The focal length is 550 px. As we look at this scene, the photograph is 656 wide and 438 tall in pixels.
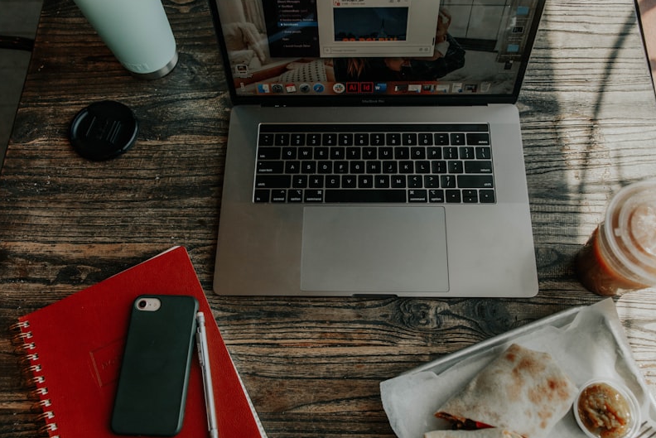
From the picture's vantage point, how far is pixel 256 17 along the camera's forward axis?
0.66 m

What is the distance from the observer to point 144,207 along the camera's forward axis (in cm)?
74

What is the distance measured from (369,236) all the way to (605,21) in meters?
0.51

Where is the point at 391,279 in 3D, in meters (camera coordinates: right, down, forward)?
(0.08, 0.07, 0.67)

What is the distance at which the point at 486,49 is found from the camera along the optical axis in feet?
2.23

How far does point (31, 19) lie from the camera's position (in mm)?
1765

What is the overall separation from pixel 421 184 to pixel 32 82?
59 centimetres

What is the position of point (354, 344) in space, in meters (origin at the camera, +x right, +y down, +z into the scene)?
(0.03, 0.15, 0.66)

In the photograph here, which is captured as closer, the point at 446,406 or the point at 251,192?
the point at 446,406

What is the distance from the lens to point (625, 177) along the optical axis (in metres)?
0.73

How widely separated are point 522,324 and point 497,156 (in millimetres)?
224

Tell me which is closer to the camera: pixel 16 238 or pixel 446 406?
pixel 446 406

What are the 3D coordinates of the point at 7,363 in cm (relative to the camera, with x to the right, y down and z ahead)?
(-38, 17, 66)

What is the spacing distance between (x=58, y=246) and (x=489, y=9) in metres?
0.61

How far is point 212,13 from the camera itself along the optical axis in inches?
25.4

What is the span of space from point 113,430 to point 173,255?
21cm

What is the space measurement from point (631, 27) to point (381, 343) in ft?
2.01

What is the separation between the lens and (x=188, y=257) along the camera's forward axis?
0.69 meters

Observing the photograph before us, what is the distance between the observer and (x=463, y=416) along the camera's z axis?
57cm

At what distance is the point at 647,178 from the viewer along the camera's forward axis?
0.73m

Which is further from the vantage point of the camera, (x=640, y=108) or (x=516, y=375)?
(x=640, y=108)
